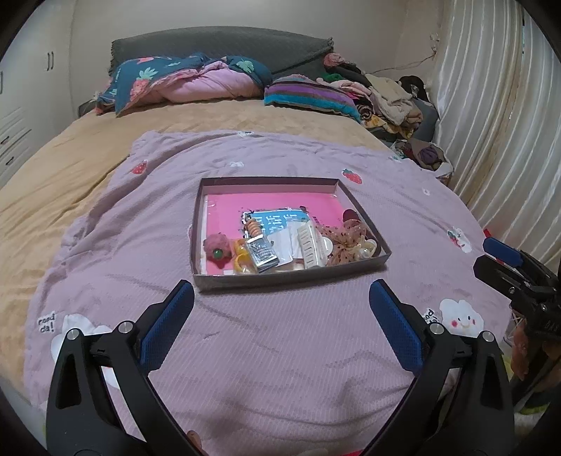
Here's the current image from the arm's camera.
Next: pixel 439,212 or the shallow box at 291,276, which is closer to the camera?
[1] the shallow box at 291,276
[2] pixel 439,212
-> [1]
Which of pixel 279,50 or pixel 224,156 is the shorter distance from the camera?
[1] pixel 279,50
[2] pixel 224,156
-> [2]
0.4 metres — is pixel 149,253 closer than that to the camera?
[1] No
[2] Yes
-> [2]
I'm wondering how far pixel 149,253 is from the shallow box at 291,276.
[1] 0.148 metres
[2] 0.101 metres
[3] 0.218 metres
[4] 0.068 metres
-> [3]
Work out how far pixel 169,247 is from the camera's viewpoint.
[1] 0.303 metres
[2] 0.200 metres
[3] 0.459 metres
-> [1]
